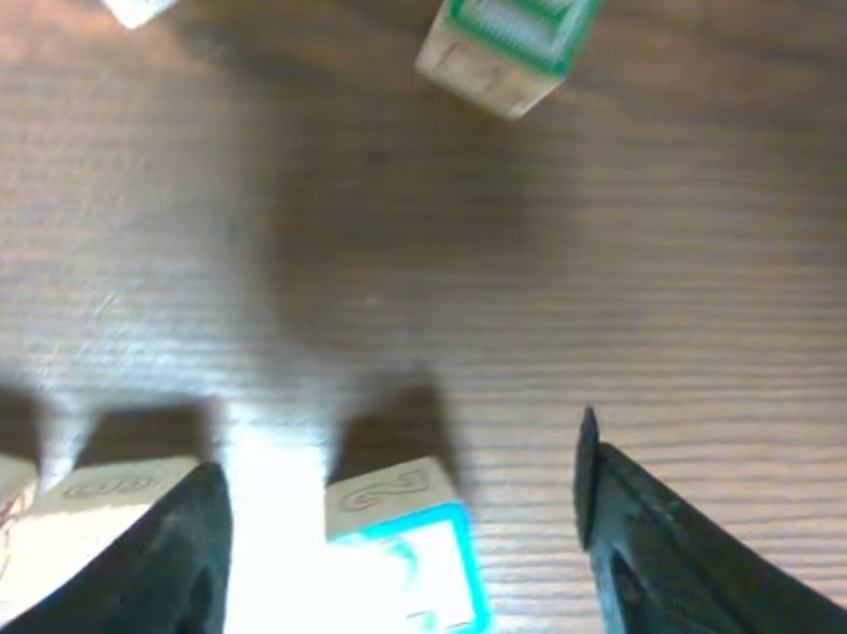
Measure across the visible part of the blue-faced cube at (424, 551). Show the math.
Actual size ≈ 2.7 cm
Opposite edges: (343, 570), (473, 540)
Apparent size = √((473 - 343)² + (570 - 540)²) = 133 px
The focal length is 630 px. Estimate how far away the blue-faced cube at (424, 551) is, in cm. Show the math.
Depth = focal length · actual size / apparent size = 630 · 2.7 / 133 = 12.8 cm
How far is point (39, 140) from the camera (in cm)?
14.4
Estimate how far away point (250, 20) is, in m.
0.15
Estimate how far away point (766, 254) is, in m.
0.17
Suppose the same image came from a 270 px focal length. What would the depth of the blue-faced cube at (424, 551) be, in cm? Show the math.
Depth = focal length · actual size / apparent size = 270 · 2.7 / 133 = 5.5 cm
